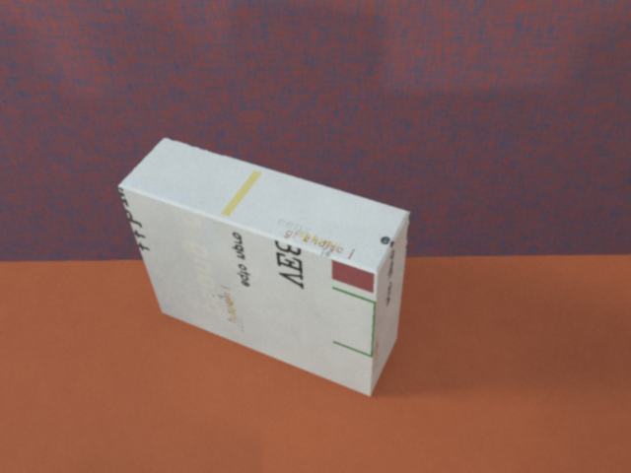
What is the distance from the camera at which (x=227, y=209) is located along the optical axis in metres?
0.194

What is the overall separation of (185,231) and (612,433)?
15.3 cm

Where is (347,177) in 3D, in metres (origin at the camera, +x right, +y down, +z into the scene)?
(0.028, -0.052, 0.583)

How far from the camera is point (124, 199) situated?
20.7 cm

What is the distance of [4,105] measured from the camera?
1.736 ft

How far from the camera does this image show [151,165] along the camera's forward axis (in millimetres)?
208

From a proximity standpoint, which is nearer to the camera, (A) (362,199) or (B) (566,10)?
(A) (362,199)

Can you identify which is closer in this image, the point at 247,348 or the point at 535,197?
the point at 247,348

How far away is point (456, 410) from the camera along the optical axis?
0.730 feet

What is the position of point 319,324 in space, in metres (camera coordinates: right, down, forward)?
(0.001, 0.028, 0.208)

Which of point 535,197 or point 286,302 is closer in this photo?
point 286,302

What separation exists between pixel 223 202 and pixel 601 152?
1.494ft

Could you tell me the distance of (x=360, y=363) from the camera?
0.213 meters

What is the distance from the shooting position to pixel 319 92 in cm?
51.6

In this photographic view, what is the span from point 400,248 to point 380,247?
0.052 feet

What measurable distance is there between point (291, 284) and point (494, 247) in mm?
488

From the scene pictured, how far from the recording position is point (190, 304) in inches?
9.33
